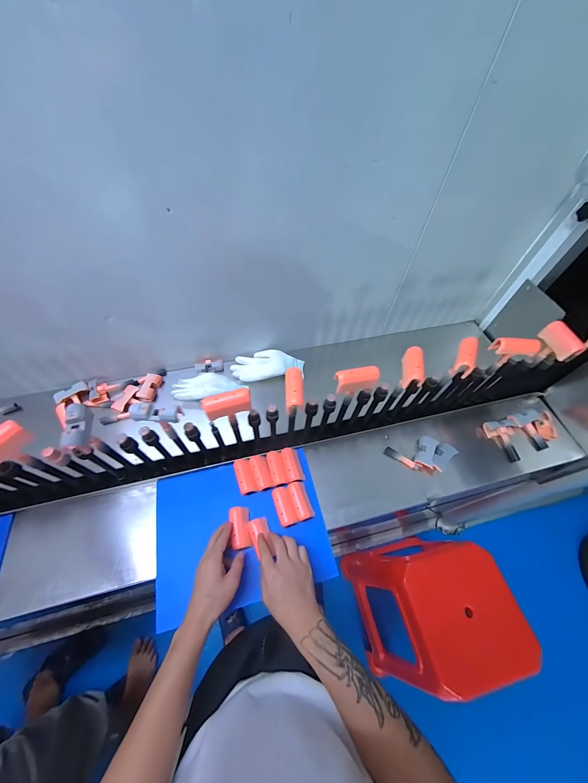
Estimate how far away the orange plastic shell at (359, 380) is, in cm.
50.1
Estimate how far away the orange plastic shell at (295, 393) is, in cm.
47.6
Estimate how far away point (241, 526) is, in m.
0.55
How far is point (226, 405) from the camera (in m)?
0.45
